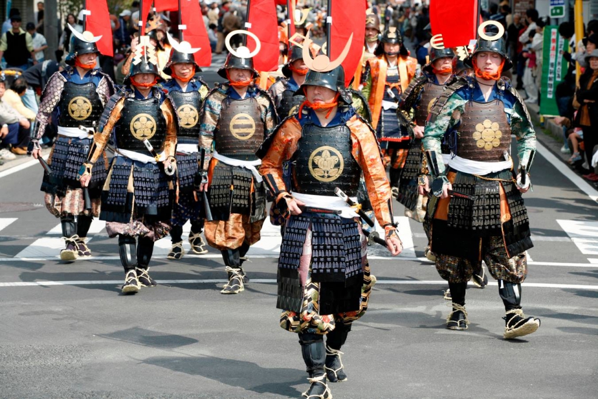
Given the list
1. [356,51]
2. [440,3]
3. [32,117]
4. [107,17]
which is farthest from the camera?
[32,117]

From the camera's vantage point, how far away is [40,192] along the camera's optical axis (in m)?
15.5

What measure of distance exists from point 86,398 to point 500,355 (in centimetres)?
290

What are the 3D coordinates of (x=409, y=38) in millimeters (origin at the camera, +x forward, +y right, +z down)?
(52250, 5397, -7903)

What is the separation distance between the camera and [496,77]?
7.95 meters

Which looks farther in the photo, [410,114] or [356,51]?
[410,114]

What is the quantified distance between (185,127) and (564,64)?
1210 cm

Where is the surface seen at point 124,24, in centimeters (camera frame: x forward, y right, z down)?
(2997, -492, -493)

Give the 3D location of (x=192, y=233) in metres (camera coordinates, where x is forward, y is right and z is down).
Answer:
(11.50, -1.15, 0.37)

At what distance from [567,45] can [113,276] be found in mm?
13390

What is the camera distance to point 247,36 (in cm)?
1043

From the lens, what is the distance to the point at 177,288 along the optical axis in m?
9.74

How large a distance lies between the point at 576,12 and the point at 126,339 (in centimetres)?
1355

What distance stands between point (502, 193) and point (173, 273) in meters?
3.80

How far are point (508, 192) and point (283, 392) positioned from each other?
247 cm

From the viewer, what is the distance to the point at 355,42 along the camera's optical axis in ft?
26.4

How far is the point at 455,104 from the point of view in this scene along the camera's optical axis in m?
8.01

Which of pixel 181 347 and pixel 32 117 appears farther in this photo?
pixel 32 117

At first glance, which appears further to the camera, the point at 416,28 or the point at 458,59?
the point at 416,28

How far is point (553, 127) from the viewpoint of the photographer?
2092 cm

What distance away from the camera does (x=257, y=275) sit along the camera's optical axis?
10.3 m

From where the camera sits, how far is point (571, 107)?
1691cm

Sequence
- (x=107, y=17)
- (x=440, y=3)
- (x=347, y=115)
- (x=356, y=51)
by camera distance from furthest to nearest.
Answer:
1. (x=107, y=17)
2. (x=440, y=3)
3. (x=356, y=51)
4. (x=347, y=115)
